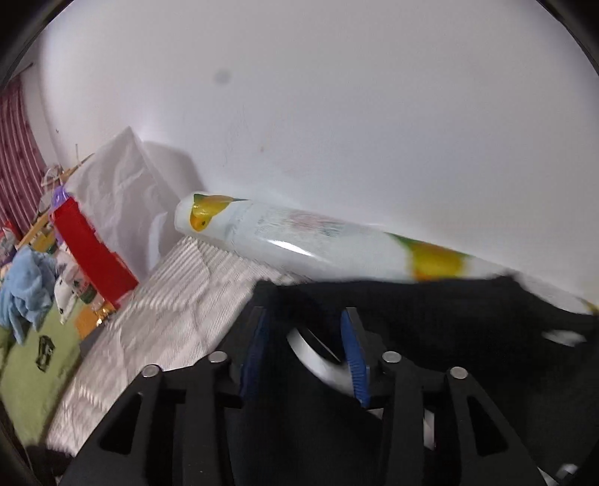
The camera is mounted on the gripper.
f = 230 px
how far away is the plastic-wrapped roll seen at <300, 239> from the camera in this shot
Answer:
about 19.8 centimetres
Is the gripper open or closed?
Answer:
It is open.
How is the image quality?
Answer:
The image is somewhat dim and soft, with blur in places.
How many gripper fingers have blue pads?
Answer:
Two
